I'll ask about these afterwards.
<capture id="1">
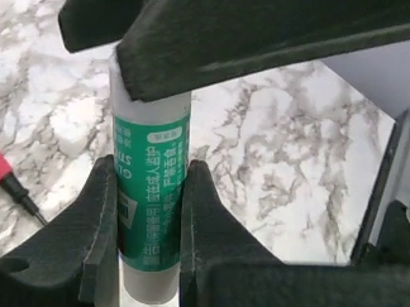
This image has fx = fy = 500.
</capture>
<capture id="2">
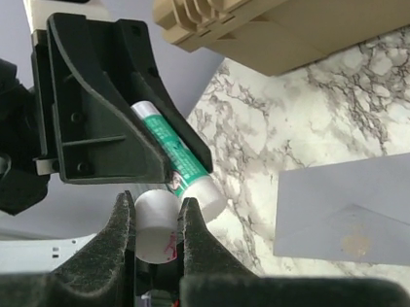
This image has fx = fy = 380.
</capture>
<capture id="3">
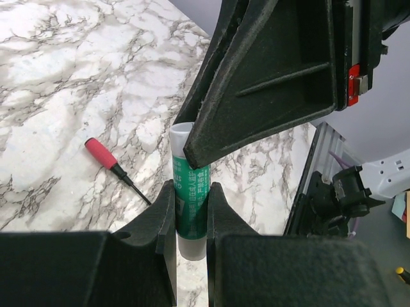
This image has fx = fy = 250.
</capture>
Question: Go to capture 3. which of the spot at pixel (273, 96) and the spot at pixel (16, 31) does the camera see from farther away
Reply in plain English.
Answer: Of the spot at pixel (273, 96) and the spot at pixel (16, 31), the camera is farther from the spot at pixel (16, 31).

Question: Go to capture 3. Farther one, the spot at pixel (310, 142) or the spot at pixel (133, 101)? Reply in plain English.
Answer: Comparing the spot at pixel (133, 101) and the spot at pixel (310, 142), the more distant object is the spot at pixel (310, 142).

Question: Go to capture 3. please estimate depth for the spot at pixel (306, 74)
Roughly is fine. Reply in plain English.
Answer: The spot at pixel (306, 74) appears at a camera distance of 13cm.

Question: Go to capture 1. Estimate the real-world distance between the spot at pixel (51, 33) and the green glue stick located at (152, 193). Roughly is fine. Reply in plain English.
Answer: Straight-line distance, the spot at pixel (51, 33) to the green glue stick located at (152, 193): 48cm.

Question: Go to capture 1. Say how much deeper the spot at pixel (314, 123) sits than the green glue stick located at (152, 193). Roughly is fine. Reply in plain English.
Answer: The depth gap between the green glue stick located at (152, 193) and the farther spot at pixel (314, 123) is 57cm.

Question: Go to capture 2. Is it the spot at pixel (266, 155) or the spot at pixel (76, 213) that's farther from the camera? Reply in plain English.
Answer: Of the spot at pixel (266, 155) and the spot at pixel (76, 213), the more distant from the viewpoint is the spot at pixel (76, 213).

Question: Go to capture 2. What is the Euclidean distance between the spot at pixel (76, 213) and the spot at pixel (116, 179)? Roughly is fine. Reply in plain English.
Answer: distance from the spot at pixel (76, 213) to the spot at pixel (116, 179) is roughly 71cm

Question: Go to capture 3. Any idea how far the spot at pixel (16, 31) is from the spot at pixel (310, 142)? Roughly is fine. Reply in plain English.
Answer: The actual distance between the spot at pixel (16, 31) and the spot at pixel (310, 142) is close to 70cm.

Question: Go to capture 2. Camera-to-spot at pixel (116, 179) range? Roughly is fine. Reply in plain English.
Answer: The spot at pixel (116, 179) sits 20cm from the camera.

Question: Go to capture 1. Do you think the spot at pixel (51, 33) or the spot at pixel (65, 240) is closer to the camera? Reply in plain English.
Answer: Comparing the spot at pixel (51, 33) with the spot at pixel (65, 240), the nearer to the camera is the spot at pixel (65, 240).

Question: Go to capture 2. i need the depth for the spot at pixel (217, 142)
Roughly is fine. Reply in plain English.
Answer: The camera sees the spot at pixel (217, 142) at a depth of 65cm.

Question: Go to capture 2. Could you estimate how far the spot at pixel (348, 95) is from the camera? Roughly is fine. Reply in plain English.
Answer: From where the picture was taken, the spot at pixel (348, 95) is about 47cm away.

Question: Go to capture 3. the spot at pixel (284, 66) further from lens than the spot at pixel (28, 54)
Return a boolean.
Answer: False

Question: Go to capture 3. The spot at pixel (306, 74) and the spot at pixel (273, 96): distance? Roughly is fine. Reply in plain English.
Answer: The estimated distance from the spot at pixel (273, 96) to the spot at pixel (306, 74) is 2cm.

